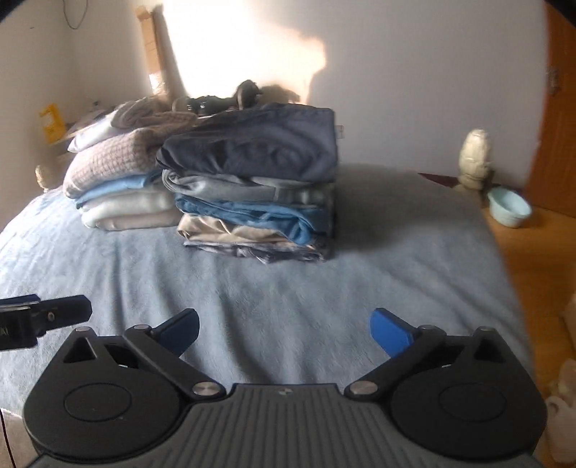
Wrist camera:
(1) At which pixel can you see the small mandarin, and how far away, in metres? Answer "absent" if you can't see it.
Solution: absent
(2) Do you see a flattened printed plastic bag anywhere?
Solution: no
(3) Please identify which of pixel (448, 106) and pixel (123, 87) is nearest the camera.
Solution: pixel (448, 106)
